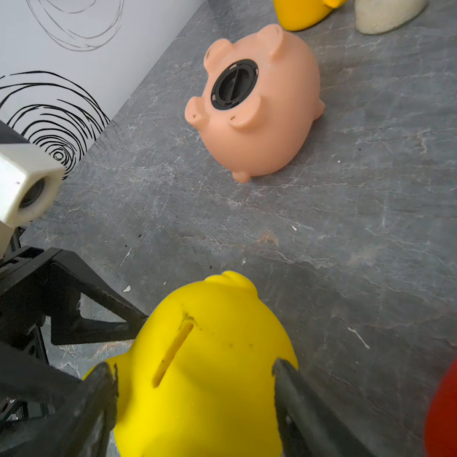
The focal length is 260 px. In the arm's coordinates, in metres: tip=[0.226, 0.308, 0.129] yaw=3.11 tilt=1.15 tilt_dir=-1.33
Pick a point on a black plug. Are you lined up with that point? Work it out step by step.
Black plug: pixel (234, 83)
Going straight down, the gripper lands at: (226, 382)
Error right in the picture ≈ 0.026 m
Error up in the picture ≈ 0.203 m
Picture right, in the arm's axes = (cos(yaw), sin(yaw)) = (cos(3.11), sin(3.11)) = (-1.000, 0.032)
Picture up, in the arm's axes = (-sin(yaw), cos(yaw)) = (-0.032, -1.000)
Move = error right × picture right + error up × picture up = 0.026 × (-1.000, 0.032) + 0.203 × (-0.032, -1.000) = (-0.032, -0.202) m
New position = tip + move = (0.226, 0.308) + (-0.032, -0.202) = (0.194, 0.106) m
Length of the move = √((-0.032)² + (-0.202)²) = 0.205 m
Lined up (within 0.02 m)? 0.205 ≥ 0.02, so no
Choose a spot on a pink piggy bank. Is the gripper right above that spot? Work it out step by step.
Pink piggy bank: pixel (262, 102)
Going straight down, the gripper lands at: (226, 382)
Error right in the picture ≈ 0.044 m
Error up in the picture ≈ 0.162 m
Picture right, in the arm's axes = (cos(yaw), sin(yaw)) = (cos(3.11), sin(3.11)) = (-1.000, 0.032)
Picture up, in the arm's axes = (-sin(yaw), cos(yaw)) = (-0.032, -1.000)
Move = error right × picture right + error up × picture up = 0.044 × (-1.000, 0.032) + 0.162 × (-0.032, -1.000) = (-0.049, -0.161) m
New position = tip + move = (0.226, 0.308) + (-0.049, -0.161) = (0.177, 0.147) m
Length of the move = √((-0.049)² + (-0.161)²) = 0.168 m
Lined up (within 0.02 m)? 0.168 ≥ 0.02, so no
